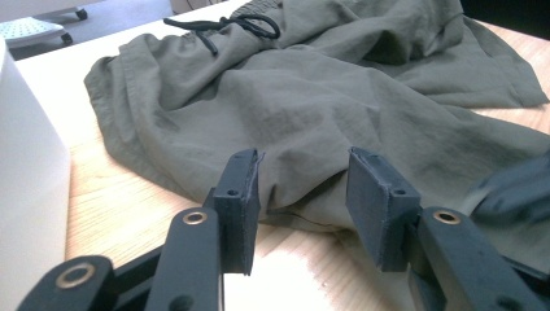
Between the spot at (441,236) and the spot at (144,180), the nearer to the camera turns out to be the spot at (441,236).
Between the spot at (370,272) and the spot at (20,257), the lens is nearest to the spot at (20,257).
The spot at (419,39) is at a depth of 31.0 cm.
